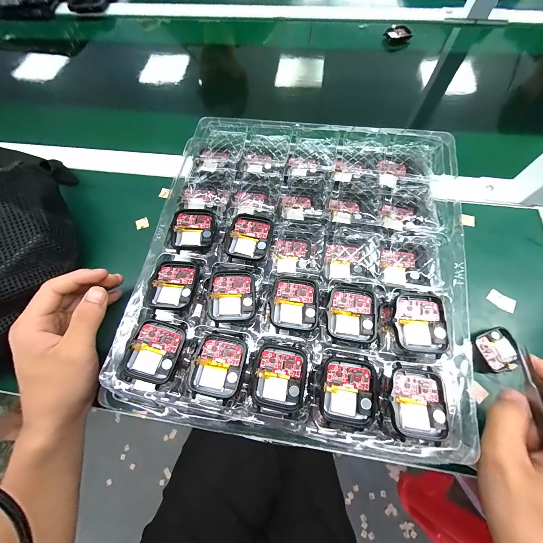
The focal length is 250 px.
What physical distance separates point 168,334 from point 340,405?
13.9 cm

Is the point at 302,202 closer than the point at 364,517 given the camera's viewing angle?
Yes

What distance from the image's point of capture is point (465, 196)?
0.344m

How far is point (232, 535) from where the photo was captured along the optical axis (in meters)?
0.311

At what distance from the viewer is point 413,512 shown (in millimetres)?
762

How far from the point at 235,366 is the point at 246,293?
2.26 inches

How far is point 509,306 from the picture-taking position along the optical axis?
0.905 feet

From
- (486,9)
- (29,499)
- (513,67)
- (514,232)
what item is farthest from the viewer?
(513,67)

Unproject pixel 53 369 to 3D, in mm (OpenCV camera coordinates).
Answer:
(-180, 81, 208)

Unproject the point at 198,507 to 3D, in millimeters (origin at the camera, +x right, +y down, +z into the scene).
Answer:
(-94, 304, 325)

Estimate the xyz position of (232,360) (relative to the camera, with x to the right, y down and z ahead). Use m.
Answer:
(-0.030, 0.068, 0.193)

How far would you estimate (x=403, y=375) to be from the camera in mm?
184

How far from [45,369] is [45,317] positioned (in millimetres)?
44

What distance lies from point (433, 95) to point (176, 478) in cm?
93.1

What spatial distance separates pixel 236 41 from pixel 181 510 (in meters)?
1.355

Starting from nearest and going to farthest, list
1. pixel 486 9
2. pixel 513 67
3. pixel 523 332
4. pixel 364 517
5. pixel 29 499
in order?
pixel 29 499
pixel 523 332
pixel 486 9
pixel 364 517
pixel 513 67

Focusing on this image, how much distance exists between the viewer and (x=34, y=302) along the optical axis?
0.219m

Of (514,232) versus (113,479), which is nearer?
(514,232)

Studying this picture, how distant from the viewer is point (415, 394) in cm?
18.0

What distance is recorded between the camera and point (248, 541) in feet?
1.004

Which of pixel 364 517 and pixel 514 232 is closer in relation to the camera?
pixel 514 232

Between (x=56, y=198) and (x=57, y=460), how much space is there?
0.911 feet

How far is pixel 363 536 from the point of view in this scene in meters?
0.746
